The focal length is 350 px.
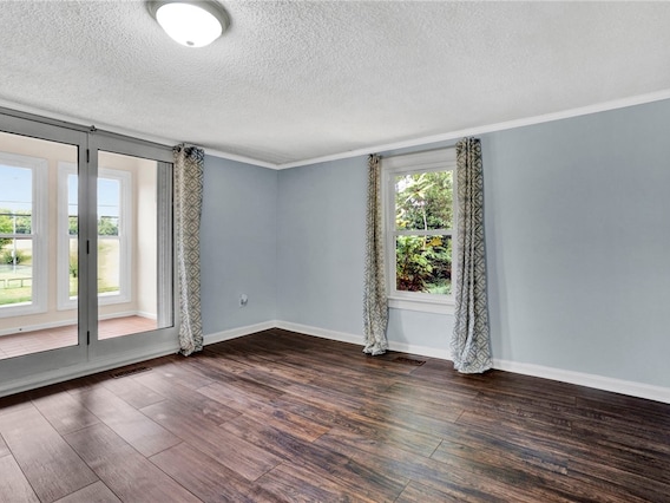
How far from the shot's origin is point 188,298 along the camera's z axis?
418cm

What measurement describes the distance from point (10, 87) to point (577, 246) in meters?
4.79

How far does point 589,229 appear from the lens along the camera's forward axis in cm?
298

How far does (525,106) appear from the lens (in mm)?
2982

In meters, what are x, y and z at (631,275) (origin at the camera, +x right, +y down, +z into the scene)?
(2.48, 0.20, 2.80)

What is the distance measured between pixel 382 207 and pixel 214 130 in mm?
2072

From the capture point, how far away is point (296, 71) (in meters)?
2.42

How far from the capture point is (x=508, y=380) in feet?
10.4

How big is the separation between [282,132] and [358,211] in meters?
1.36

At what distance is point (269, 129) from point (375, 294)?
7.23 ft

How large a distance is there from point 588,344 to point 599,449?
3.81ft

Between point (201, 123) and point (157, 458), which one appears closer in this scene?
point (157, 458)

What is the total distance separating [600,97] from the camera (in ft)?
9.06

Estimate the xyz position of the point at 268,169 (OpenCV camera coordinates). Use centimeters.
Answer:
(-98, -123, 530)

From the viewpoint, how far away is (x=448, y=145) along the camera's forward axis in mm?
3771

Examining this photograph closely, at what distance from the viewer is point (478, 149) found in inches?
138

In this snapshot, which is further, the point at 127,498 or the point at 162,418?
the point at 162,418

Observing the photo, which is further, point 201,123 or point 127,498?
point 201,123

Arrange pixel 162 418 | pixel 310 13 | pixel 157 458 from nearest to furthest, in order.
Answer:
pixel 310 13 → pixel 157 458 → pixel 162 418

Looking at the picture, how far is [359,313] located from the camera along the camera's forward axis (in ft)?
14.8

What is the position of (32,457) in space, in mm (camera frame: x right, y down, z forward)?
(-1813, 1238, 2200)

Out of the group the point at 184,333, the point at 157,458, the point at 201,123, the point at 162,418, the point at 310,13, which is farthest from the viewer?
the point at 184,333

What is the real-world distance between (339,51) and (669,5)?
1713mm
